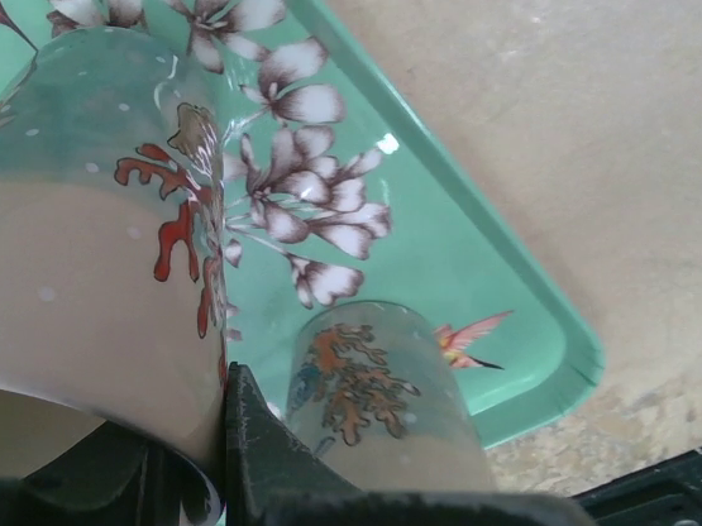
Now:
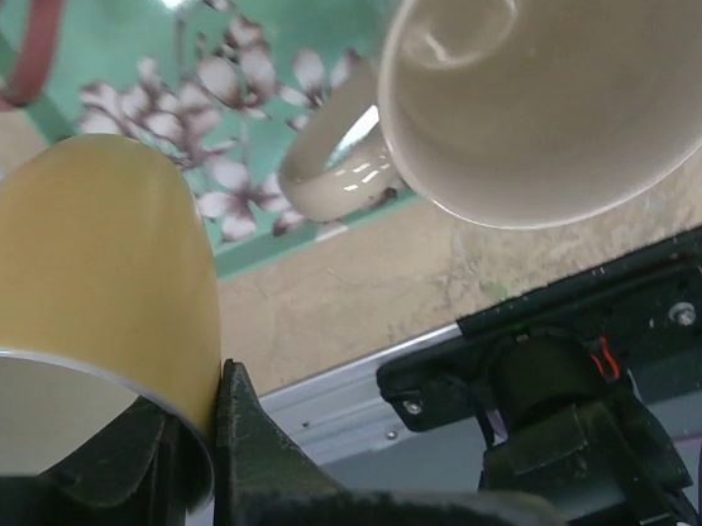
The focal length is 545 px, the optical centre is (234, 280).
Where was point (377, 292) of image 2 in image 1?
hidden
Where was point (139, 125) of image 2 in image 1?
hidden
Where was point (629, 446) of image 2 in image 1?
moved
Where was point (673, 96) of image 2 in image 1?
out of view
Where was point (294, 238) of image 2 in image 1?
hidden
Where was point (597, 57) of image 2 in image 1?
hidden
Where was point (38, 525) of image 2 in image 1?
on the gripper
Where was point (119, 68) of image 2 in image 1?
hidden
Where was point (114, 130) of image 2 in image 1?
hidden
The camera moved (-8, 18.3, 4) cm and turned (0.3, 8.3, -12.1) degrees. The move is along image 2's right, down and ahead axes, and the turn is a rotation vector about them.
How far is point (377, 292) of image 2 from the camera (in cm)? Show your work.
Same point in image 1: hidden, so can't triangulate
Depth ~ 35.8 cm
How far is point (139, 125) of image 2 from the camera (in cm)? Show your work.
Same point in image 1: hidden, so can't triangulate
Depth ~ 30.5 cm
